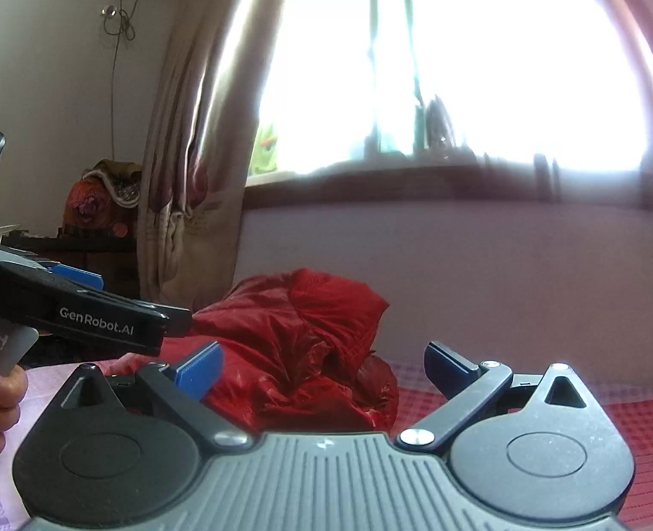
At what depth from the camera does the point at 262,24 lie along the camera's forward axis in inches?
30.32

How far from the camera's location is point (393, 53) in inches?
28.35

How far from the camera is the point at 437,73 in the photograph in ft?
2.118

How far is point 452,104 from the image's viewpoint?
0.639m

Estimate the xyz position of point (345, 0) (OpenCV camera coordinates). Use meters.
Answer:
(0.067, -0.863, 0.755)

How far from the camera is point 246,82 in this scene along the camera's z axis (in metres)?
0.814

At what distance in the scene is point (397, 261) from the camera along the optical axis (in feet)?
1.953

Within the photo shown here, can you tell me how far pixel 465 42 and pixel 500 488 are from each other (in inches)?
34.03

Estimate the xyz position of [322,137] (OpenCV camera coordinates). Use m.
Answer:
(-0.013, -0.381, 0.886)

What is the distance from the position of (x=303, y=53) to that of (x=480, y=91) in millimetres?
593

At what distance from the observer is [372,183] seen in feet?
2.076

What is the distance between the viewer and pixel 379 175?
62.3 centimetres

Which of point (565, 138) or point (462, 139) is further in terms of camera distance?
point (462, 139)

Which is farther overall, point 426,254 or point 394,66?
point 394,66

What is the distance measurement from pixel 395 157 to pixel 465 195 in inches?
8.68

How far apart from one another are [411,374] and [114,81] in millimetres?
1727

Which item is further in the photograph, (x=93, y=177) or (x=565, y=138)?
(x=93, y=177)

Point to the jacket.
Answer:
[303, 347]
